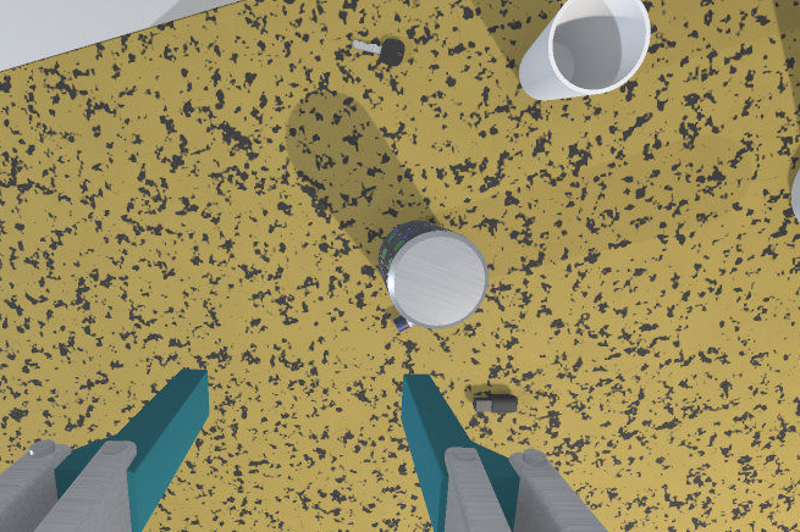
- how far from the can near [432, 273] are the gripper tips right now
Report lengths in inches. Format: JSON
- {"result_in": 7.9}
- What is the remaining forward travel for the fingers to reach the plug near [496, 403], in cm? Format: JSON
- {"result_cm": 27.8}
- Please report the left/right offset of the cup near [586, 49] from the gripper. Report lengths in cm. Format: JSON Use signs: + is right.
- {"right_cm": 21.6}
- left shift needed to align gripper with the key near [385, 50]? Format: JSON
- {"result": false}
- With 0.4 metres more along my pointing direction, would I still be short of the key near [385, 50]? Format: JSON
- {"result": false}
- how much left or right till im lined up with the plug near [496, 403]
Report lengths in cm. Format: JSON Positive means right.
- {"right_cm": 17.1}
